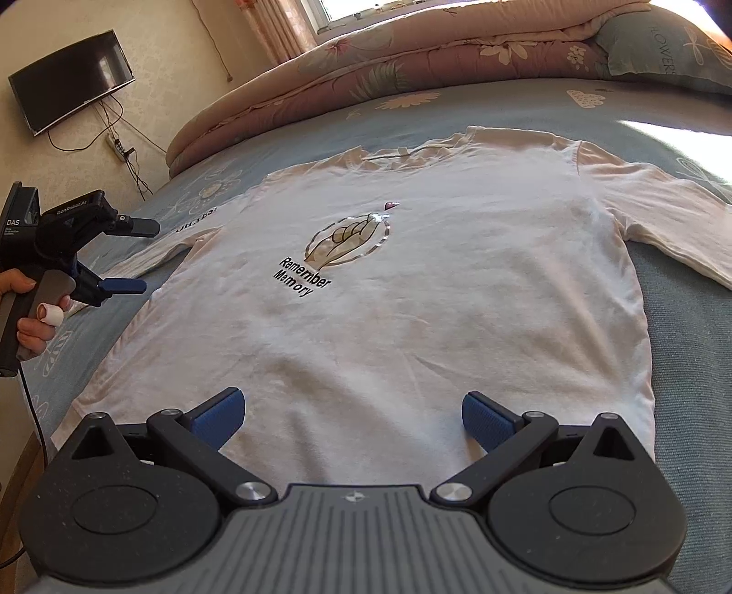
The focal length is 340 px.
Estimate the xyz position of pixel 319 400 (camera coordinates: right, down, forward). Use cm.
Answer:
(-1.9, 4.6, 18.0)

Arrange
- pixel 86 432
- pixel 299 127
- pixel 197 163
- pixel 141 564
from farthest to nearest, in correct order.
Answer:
pixel 197 163
pixel 299 127
pixel 86 432
pixel 141 564

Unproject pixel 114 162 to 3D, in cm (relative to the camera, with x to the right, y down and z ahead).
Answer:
(-133.8, -85.0, 142.0)

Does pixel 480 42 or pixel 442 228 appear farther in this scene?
pixel 480 42

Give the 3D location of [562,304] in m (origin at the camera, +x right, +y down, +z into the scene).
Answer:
(0.115, -0.005, 0.163)

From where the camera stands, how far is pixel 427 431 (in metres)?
0.148

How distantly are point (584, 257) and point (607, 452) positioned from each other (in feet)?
0.505

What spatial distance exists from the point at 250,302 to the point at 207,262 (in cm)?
13.6

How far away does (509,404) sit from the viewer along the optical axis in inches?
5.59

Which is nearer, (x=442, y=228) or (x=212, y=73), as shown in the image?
(x=442, y=228)

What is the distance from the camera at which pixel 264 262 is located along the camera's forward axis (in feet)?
1.045

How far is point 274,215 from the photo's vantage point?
39.9cm

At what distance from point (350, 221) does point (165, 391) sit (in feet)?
0.734

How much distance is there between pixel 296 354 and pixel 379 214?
0.166 m

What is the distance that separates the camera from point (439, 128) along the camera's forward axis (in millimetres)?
446

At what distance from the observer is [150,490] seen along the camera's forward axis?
50 millimetres

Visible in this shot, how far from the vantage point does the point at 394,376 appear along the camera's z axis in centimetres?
17.6

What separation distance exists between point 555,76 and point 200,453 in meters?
0.917

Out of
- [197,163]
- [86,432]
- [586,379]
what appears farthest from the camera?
[197,163]

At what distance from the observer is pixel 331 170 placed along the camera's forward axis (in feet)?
1.481

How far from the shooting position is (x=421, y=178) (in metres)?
0.336

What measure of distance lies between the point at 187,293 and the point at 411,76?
30.17 inches

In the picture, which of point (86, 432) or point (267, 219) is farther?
point (267, 219)
